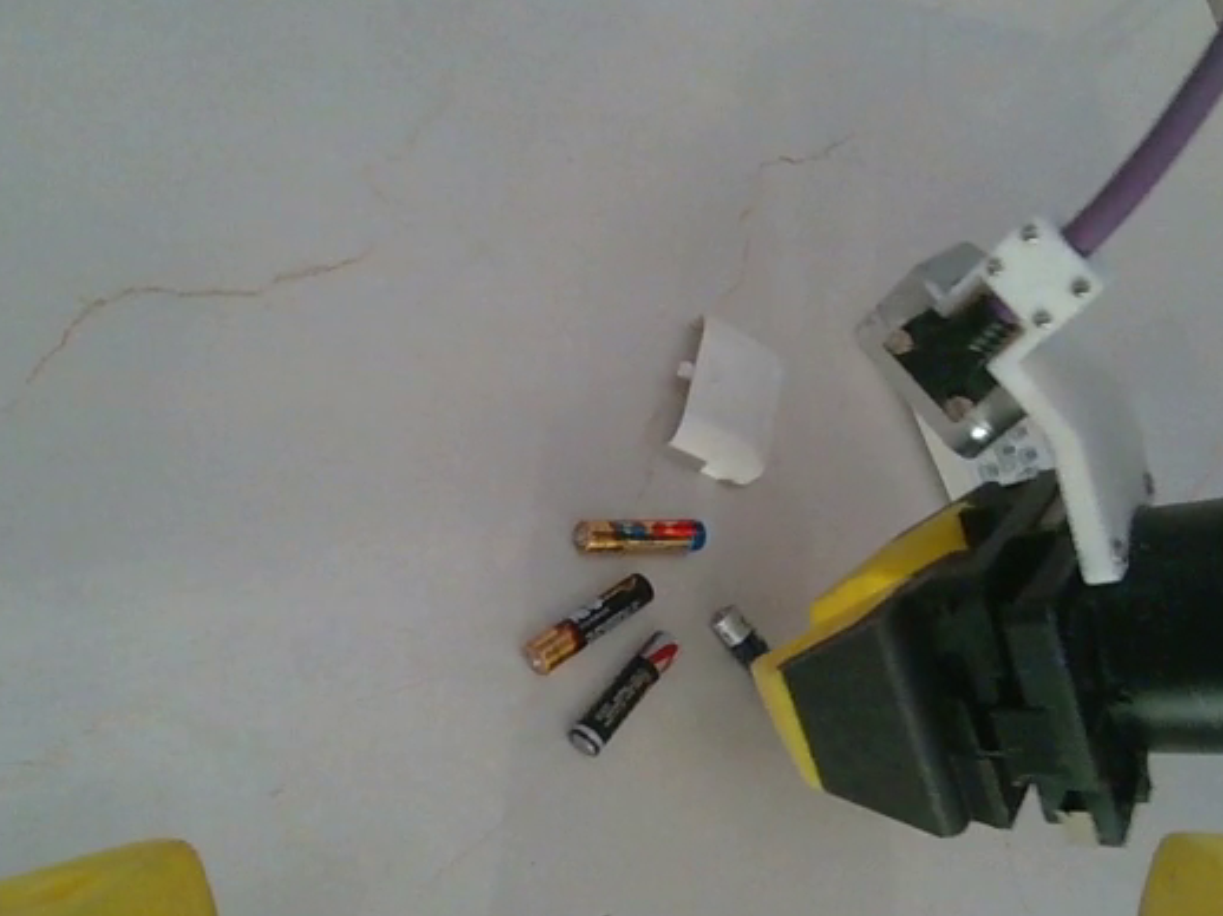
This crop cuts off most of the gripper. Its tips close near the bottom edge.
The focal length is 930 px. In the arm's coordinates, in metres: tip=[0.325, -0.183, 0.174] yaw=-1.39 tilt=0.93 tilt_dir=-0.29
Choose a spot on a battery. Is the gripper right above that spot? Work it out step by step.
Battery: pixel (645, 669)
Going straight down, the gripper lands at: (335, 880)
Gap right in the image ≈ 0.079 m
Gap up in the image ≈ 0.057 m
Image right, in the arm's axes = (cos(yaw), sin(yaw)) = (cos(-1.39), sin(-1.39)) = (0.180, -0.984)
Image up, in the arm's axes = (-sin(yaw), cos(yaw)) = (0.984, 0.180)
Move = gap right × image right + gap up × image up = 0.079 × (0.180, -0.984) + 0.057 × (0.984, 0.180) = (0.070, -0.067) m
New position = tip + move = (0.325, -0.183) + (0.070, -0.067) = (0.395, -0.250) m
Length of the move = √(0.070² + (-0.067)²) = 0.097 m
Lined up (within 0.02 m)? 0.097 ≥ 0.02, so no
